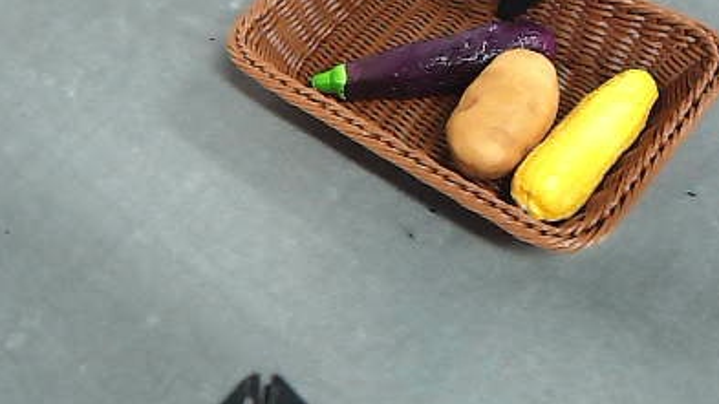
Q: Which direction, right or left, gets the eggplant over to the bumpy yellow vegetable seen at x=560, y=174?
A: right
Q: Judging by the image, which way, down or up, should the bumpy yellow vegetable go to reach the potato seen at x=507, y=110?
A: up
Q: Image-space vertical direction needed to move the bumpy yellow vegetable onto the eggplant: up or down?
A: up
Q: In the robot's view, is the bumpy yellow vegetable narrower than 7 cm? Yes or no?
A: yes
Q: With fingers that open to 13 cm, is the potato narrow enough for the gripper to close around it? Yes or no?
A: yes
Q: To be horizontally centred in the wrist-camera photo, does the potato need to move right or left?
A: left
